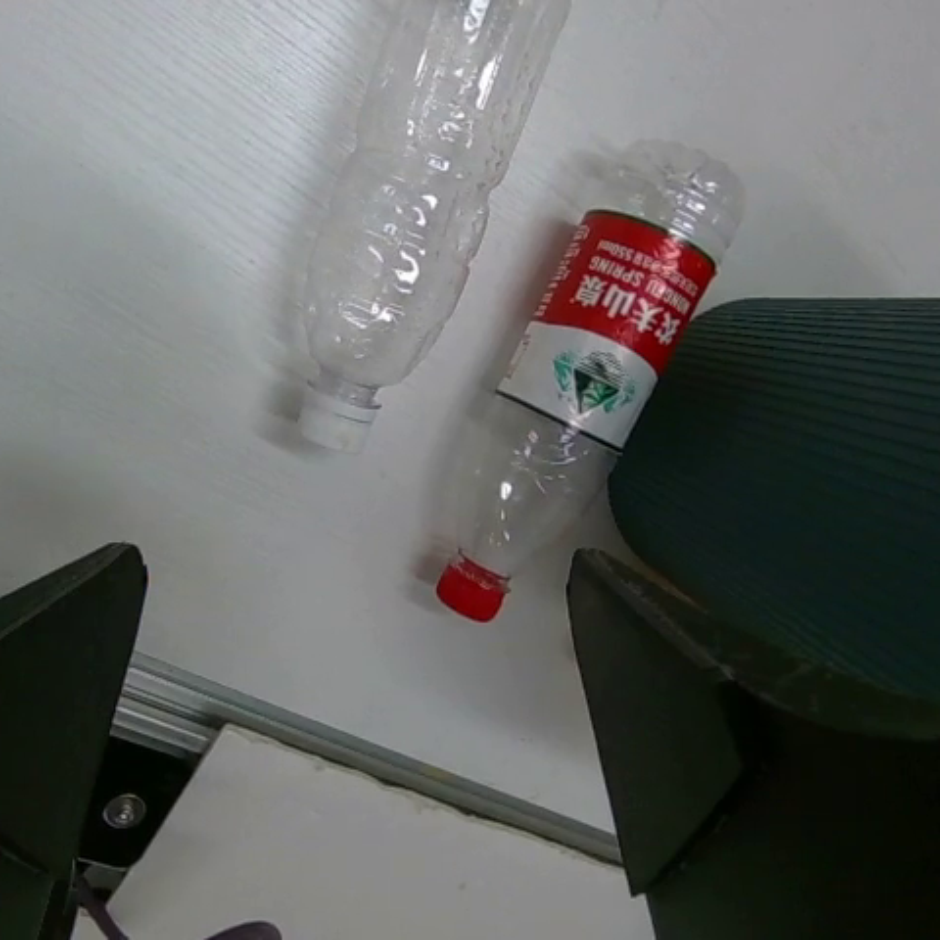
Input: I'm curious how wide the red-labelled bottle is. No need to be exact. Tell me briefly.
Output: 59 mm wide.
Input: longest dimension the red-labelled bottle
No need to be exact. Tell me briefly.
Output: Maybe 228 mm.
